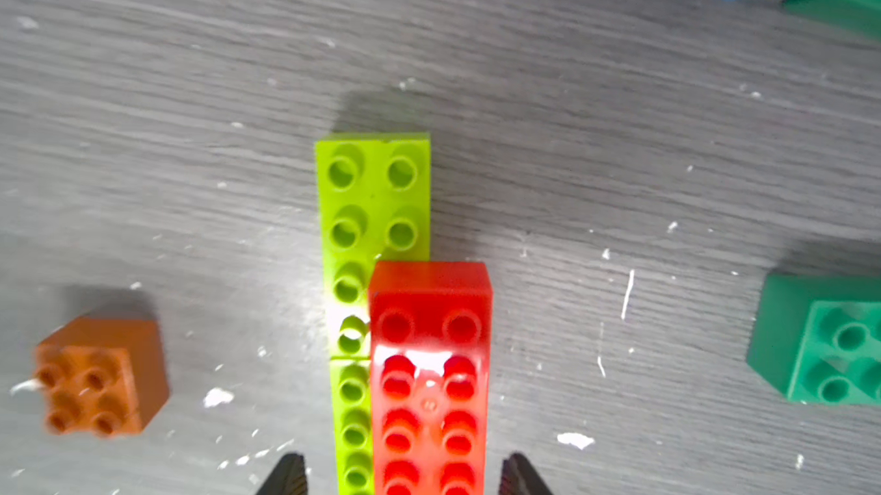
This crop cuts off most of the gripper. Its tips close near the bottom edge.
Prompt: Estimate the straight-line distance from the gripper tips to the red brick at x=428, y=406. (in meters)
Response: 0.024 m

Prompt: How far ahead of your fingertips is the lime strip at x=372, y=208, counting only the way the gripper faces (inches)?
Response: 2.0 in

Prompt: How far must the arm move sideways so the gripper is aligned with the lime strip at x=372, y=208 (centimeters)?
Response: left: 1.2 cm

